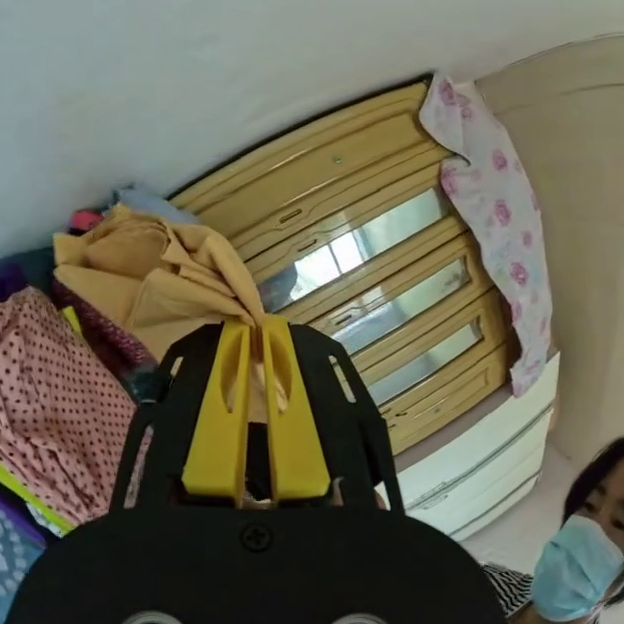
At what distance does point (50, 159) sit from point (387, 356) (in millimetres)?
1409

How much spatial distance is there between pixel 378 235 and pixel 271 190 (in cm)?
48.8

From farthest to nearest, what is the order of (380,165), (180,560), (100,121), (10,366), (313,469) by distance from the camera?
(380,165) > (100,121) > (10,366) > (313,469) > (180,560)

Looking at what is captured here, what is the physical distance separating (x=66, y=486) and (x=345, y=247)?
114.9cm

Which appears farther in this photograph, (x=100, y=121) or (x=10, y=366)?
(x=100, y=121)

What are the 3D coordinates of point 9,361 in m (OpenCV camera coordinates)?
(-0.316, 0.050, 0.177)

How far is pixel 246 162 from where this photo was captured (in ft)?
3.195

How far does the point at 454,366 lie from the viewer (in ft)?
4.864

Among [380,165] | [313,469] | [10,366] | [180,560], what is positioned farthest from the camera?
[380,165]

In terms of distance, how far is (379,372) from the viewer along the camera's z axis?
4.497 ft

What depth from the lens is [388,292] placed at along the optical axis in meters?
1.260

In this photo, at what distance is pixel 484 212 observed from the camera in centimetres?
122.3

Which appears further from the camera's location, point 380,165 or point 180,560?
point 380,165

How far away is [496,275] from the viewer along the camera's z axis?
1304 millimetres

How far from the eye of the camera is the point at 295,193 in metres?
1.036

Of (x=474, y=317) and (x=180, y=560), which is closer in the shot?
(x=180, y=560)

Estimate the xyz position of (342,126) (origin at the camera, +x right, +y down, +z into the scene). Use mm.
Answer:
(156, -754, 1019)

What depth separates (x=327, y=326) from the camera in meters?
1.243

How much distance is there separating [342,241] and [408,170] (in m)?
0.440

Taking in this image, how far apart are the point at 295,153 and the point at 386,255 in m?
0.569

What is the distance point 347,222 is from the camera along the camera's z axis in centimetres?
111.0

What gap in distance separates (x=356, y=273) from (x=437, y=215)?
494mm

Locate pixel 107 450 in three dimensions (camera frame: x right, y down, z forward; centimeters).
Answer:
(-24.8, 17.4, 25.9)
